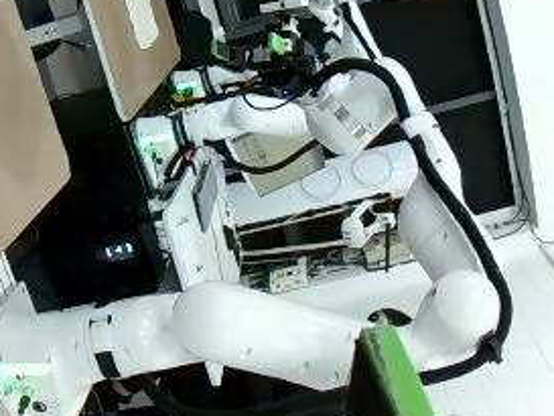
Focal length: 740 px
> How far is pixel (477,90) from where the picture was taken? In meters, please. A rough figure will do.
4.6
> Give me the depth of pixel (550,149). In meters, please. A rough figure will do.
4.5
> i need the depth for pixel (244,104)
In meters, please. A rough figure will do.
2.1
> Does pixel (33,159) lie beyond 0.7 metres of the camera?
Yes.
> From where this photo was taken, how far away is pixel (45,343)? In meters, please. A rough figure will do.
1.0
